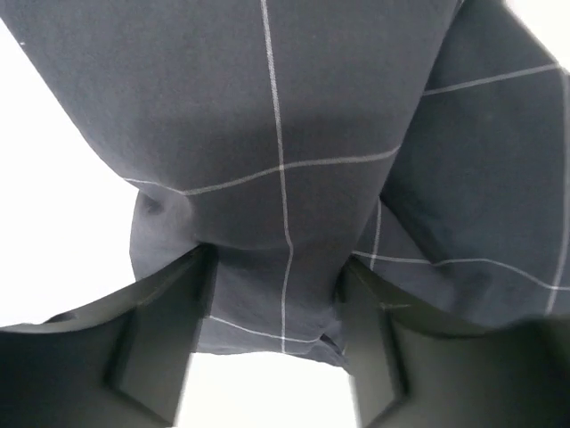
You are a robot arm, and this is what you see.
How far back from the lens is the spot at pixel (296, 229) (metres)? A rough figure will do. about 0.12 metres
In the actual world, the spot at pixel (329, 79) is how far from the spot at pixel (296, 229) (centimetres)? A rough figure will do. about 5 centimetres
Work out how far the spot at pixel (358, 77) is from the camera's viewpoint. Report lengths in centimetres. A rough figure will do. about 9 centimetres
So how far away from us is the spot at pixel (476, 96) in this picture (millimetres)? about 119 millimetres
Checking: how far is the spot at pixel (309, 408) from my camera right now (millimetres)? about 239 millimetres
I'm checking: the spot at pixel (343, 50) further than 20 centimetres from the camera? nope
